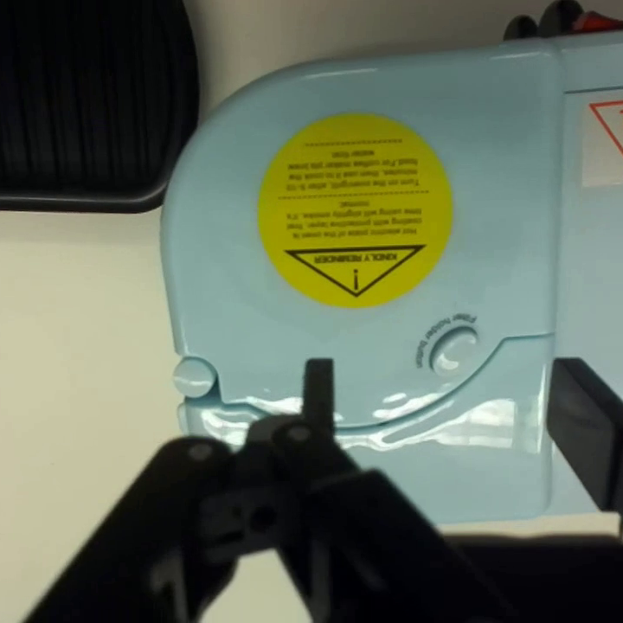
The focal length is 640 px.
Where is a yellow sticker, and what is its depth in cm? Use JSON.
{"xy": [356, 204], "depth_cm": 21.3}
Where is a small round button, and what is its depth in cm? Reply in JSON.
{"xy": [455, 347], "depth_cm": 22.7}
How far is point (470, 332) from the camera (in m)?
0.225
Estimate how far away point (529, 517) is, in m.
0.251
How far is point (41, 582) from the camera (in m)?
0.528
